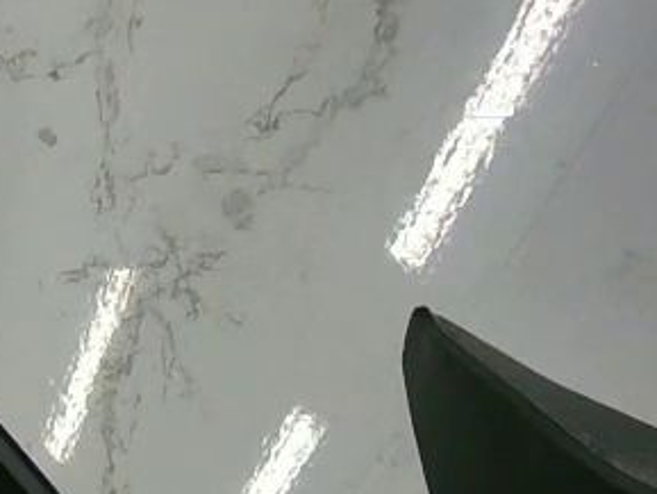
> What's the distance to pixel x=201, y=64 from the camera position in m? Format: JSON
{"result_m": 0.279}
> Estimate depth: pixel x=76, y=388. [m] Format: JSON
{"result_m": 0.349}
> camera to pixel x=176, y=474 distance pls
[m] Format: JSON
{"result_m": 0.327}
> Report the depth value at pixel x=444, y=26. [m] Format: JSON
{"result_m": 0.234}
